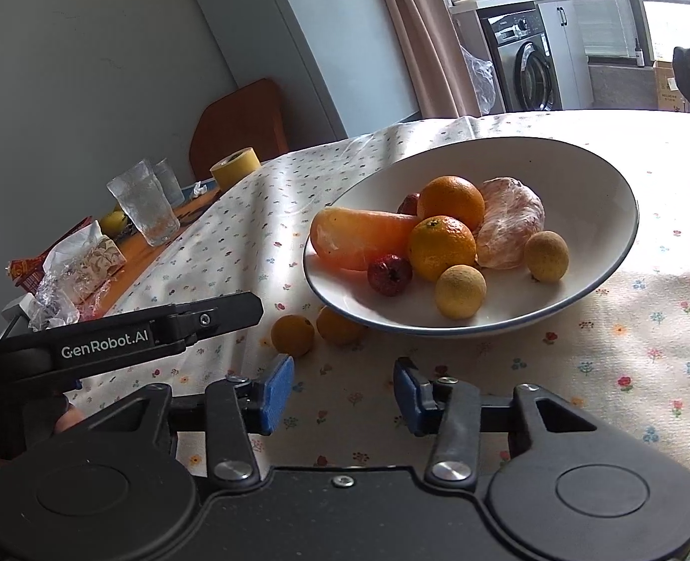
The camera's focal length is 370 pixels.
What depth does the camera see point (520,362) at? 155 mm
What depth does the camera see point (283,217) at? 363 mm
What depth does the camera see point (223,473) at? 56 mm
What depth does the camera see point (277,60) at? 978 mm
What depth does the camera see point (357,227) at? 212 mm
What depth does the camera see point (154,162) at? 1166 mm
